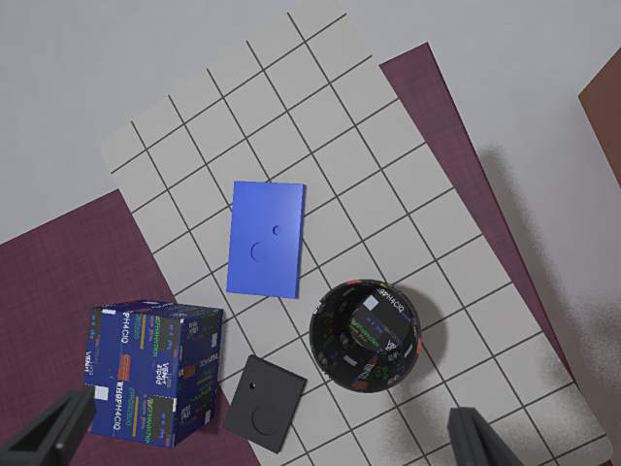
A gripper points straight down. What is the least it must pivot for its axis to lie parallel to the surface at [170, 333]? 90°.
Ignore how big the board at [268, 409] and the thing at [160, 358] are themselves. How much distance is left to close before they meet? 0.5 inches.
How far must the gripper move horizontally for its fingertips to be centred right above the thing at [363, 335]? 0.7 inches.
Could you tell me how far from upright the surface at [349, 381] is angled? 3°.
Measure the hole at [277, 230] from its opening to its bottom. 0.2 inches.
